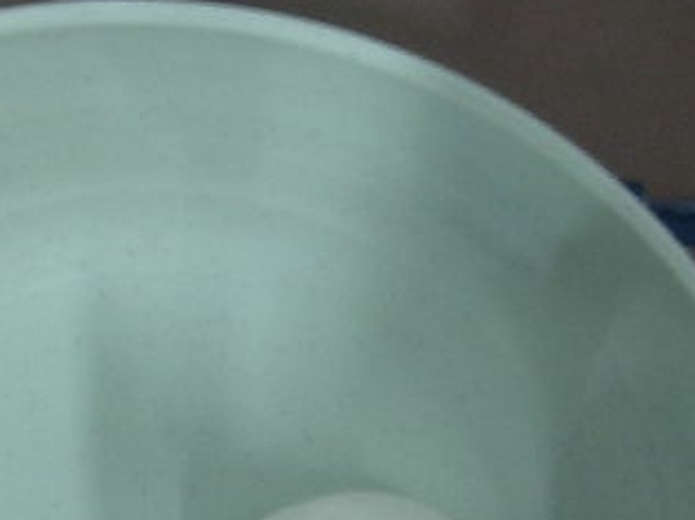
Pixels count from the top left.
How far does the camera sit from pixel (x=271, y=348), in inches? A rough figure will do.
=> 6 inches
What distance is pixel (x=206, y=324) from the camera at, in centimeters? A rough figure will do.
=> 16 centimeters
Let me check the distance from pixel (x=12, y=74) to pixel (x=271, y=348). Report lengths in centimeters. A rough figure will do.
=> 6 centimeters
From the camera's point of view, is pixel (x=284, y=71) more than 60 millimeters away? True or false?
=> True
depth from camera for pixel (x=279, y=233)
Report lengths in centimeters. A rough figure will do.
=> 16 centimeters
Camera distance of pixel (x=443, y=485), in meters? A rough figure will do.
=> 0.17 meters
